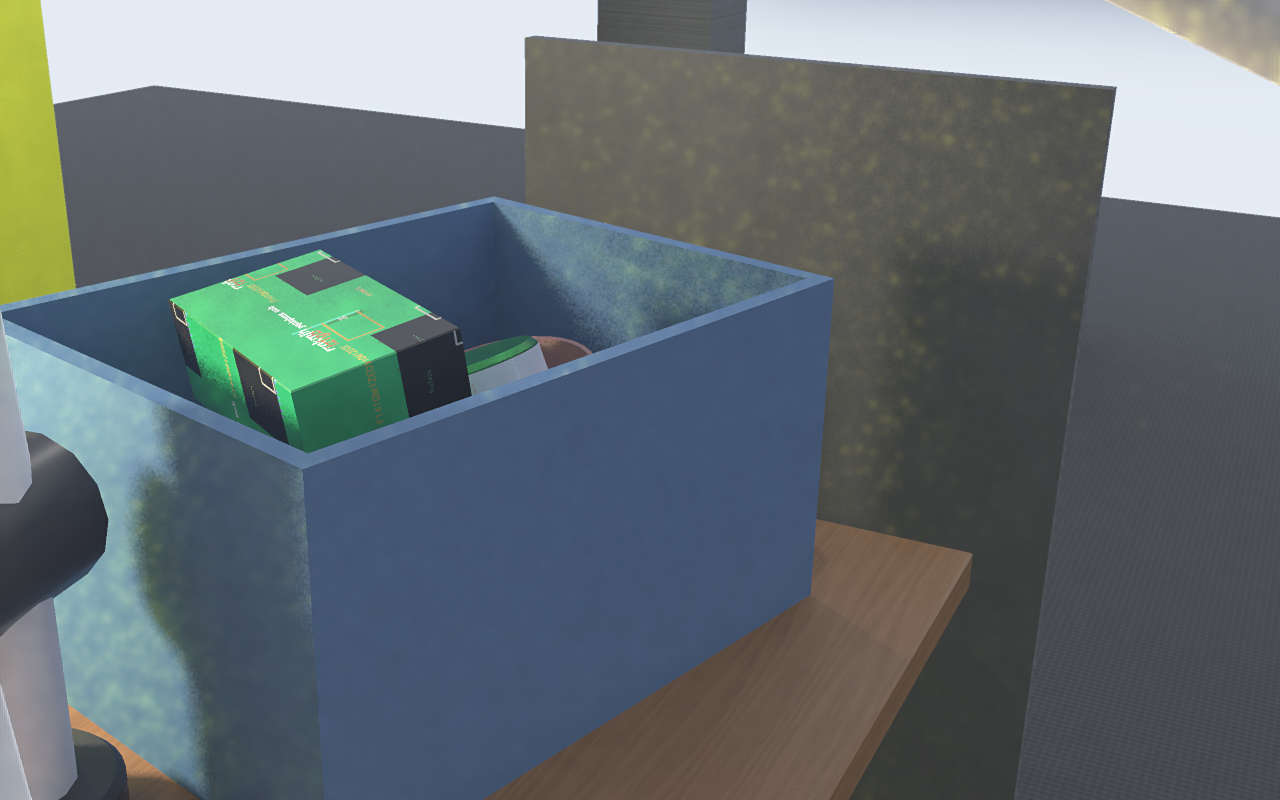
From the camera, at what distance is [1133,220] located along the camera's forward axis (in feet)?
15.72

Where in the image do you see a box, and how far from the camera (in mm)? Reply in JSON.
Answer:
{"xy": [316, 352], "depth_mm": 750}

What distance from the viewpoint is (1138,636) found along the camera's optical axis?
2.25 meters

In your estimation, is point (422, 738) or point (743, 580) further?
point (743, 580)

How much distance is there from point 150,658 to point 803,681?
37.3cm

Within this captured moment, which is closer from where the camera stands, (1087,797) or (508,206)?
(508,206)

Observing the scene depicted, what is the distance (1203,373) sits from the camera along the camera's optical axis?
133.87 inches

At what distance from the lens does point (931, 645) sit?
954 millimetres

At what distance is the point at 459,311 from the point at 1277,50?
2.514 ft

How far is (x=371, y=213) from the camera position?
463.6cm

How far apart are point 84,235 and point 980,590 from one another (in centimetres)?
358.4

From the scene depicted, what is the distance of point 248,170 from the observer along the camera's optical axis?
517.6cm

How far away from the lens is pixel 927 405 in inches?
53.31

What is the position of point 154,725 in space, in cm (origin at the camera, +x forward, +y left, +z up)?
(76.3, 25.5, -17.1)

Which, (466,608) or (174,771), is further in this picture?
(174,771)

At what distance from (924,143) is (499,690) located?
0.73m

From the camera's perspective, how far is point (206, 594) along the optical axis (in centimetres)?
68.9

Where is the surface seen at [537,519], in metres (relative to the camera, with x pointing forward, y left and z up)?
(0.733, 0.052, -0.060)
